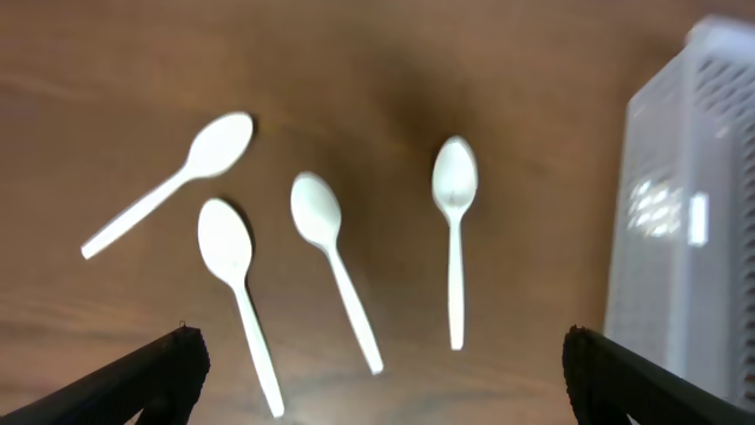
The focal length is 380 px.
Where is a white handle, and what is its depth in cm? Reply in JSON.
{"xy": [355, 311], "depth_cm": 30.2}
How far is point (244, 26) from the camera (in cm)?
35.6
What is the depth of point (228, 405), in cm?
28.2
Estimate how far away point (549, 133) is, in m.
0.349
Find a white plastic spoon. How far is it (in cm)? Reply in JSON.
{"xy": [454, 172], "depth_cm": 32.2}
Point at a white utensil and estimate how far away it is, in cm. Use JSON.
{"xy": [221, 141], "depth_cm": 31.7}
